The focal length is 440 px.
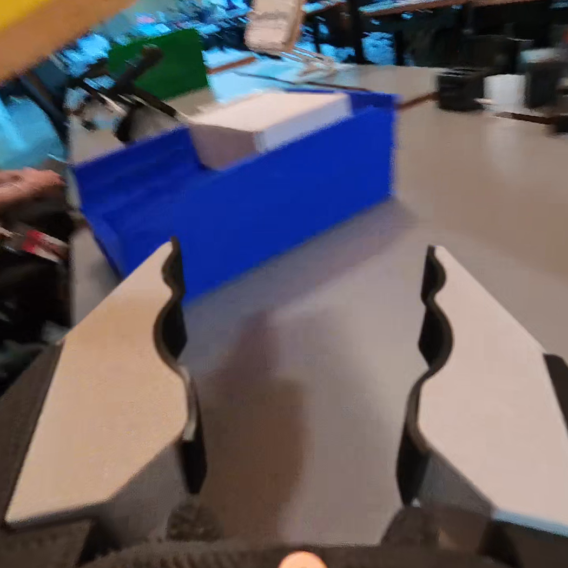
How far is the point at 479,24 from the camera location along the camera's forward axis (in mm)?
2049

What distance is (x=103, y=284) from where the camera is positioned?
1.507 ft

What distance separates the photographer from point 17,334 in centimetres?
112.2

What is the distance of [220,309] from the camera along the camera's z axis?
0.370 metres

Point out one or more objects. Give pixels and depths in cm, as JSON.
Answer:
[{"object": "open blue mailer box", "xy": [292, 193], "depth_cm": 39.0}, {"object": "white block", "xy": [270, 120], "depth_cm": 39.8}, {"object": "grey table", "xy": [517, 210], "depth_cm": 38.1}]

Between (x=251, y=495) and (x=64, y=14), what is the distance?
0.267 m

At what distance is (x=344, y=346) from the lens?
29.6 centimetres

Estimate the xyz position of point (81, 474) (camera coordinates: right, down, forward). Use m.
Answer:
(-0.030, 0.028, 0.067)

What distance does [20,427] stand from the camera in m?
0.074

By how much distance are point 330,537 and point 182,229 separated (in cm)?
24.0

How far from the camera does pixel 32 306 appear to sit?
3.644 feet

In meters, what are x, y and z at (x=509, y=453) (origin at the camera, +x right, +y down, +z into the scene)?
(0.036, 0.027, 0.067)

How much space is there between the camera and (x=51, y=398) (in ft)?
0.261
